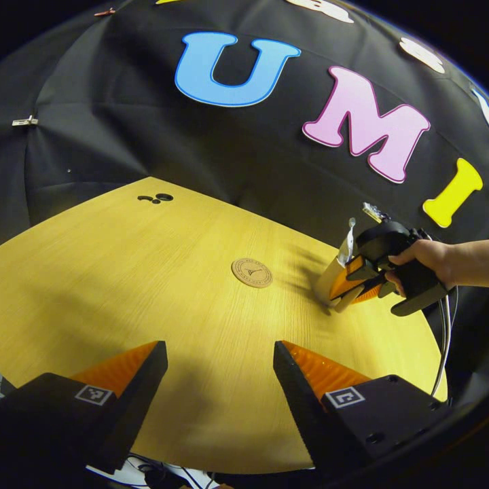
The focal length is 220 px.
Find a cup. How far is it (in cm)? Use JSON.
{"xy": [324, 282], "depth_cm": 41.6}
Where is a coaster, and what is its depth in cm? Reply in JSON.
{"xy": [252, 272], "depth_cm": 42.5}
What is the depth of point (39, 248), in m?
0.28
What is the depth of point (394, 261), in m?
0.25
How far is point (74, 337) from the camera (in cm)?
19.5
